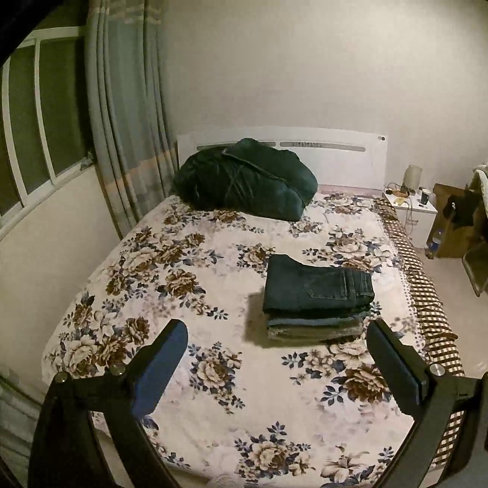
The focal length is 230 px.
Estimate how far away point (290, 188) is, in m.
1.375
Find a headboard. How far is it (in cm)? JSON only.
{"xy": [334, 150], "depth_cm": 163.1}
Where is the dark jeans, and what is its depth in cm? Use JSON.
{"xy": [317, 286], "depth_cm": 67.1}
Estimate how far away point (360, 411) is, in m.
0.514
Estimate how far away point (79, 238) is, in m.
1.112
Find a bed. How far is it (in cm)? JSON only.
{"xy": [183, 263], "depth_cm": 103.0}
